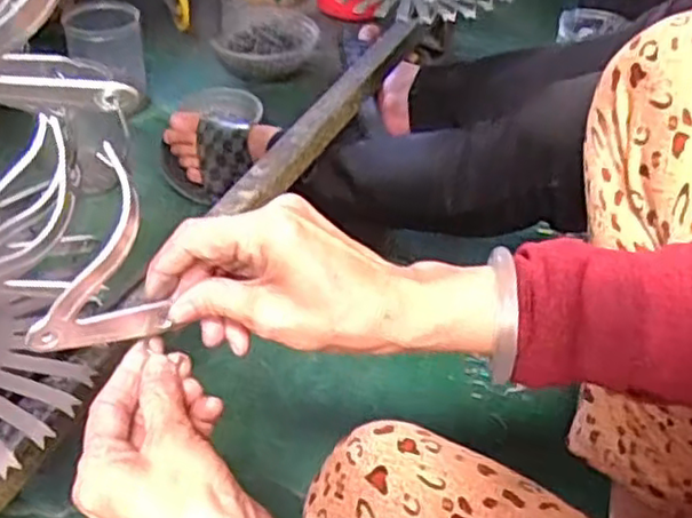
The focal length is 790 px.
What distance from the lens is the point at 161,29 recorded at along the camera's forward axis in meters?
1.124

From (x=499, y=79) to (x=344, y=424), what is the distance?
20.57 inches

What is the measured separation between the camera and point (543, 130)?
24.36 inches

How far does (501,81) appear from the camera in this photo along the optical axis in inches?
40.03

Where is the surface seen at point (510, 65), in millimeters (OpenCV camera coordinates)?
(208, -245, 1003)

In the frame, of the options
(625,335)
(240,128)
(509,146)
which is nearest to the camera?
(625,335)

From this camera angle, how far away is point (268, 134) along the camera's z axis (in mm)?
920

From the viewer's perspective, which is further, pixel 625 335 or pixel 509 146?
pixel 509 146

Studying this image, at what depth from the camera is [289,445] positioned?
2.323 feet

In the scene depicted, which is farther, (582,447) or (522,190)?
(522,190)

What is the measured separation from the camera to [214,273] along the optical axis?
14.91 inches

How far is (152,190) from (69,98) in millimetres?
677

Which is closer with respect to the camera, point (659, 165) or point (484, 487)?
point (484, 487)

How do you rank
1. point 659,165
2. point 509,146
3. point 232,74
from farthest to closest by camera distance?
point 232,74
point 509,146
point 659,165

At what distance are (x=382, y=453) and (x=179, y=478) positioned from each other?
5.38 inches

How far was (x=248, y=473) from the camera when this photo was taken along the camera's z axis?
2.234 feet

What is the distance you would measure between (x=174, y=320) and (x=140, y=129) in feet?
2.569

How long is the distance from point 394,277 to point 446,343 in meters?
0.038

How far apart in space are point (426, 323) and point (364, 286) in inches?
1.27

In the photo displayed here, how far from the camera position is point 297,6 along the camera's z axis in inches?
49.87

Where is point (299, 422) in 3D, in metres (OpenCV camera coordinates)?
(-0.043, 0.149, 0.715)

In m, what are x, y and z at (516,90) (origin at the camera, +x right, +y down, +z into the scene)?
(0.222, -0.219, 1.032)

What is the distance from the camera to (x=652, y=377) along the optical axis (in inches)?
13.66
